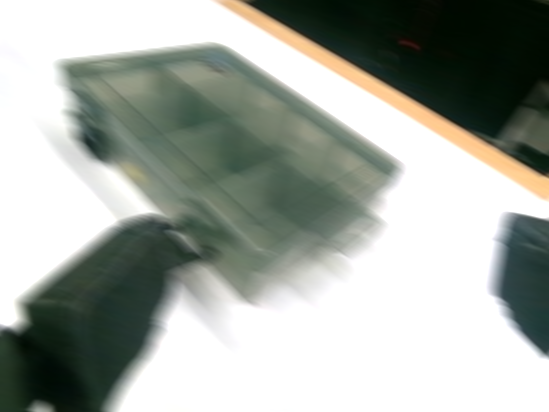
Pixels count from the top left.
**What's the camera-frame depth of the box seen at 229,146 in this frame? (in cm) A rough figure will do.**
26 cm

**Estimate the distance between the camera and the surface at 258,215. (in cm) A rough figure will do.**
18 cm

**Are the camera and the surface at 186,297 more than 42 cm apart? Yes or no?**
No

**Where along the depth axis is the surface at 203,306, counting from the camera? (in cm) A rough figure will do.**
19 cm

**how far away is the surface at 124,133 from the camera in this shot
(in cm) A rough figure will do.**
22 cm

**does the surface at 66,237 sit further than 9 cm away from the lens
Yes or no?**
Yes

